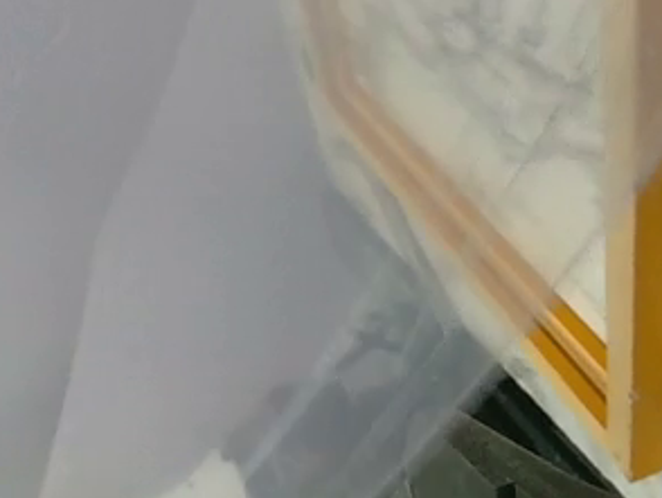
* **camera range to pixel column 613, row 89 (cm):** 27
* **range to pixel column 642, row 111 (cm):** 26
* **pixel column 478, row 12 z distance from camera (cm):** 35
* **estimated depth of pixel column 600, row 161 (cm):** 30
